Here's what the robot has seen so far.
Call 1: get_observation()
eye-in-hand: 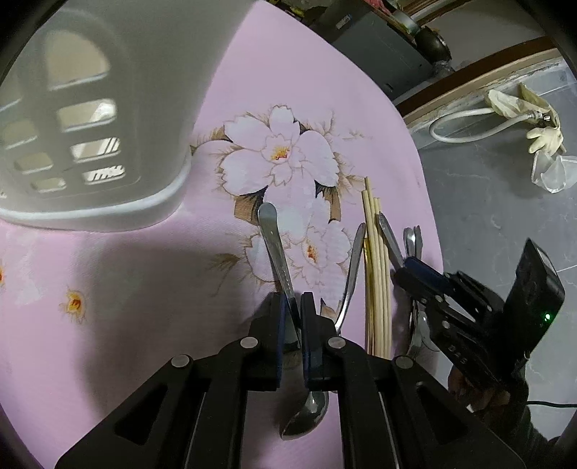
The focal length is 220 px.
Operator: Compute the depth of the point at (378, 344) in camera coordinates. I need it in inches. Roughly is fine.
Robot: 7
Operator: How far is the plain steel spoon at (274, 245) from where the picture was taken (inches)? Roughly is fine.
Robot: 5
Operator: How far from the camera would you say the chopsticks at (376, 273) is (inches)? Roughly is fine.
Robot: 7
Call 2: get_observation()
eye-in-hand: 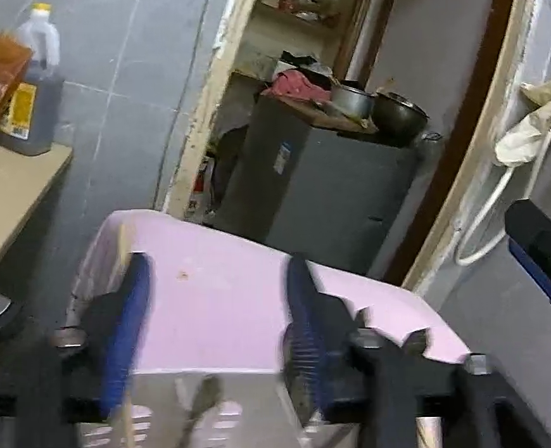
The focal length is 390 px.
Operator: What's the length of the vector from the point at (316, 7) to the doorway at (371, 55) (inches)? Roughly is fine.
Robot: 16
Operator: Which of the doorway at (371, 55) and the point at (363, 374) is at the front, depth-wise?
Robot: point at (363, 374)
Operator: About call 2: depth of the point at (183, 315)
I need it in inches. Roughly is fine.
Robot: 15
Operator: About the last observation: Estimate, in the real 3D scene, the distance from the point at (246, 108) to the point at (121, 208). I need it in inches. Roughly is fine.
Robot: 55
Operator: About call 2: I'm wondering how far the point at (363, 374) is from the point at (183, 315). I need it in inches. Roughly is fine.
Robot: 13
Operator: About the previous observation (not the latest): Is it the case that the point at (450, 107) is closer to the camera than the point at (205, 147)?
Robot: no
